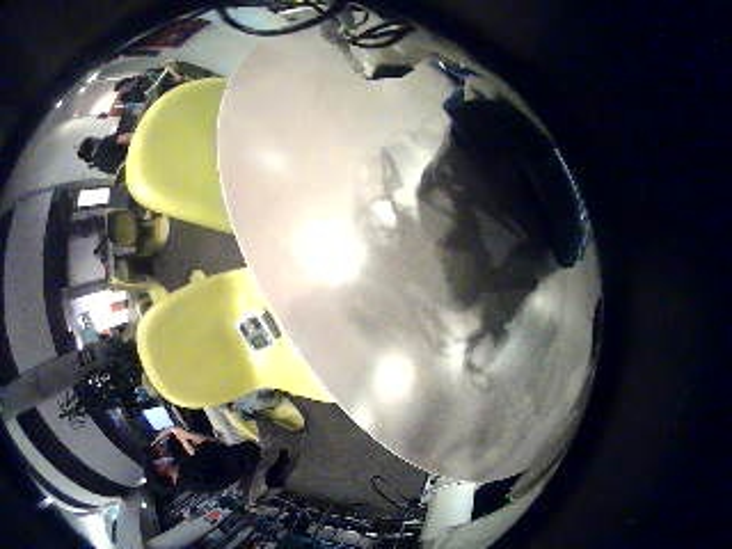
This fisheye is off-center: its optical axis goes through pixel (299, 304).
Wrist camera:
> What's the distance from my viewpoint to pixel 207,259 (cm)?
149.3
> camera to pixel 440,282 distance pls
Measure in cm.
8.1
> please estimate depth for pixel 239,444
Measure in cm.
90.2
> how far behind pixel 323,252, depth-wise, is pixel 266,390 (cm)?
96.4
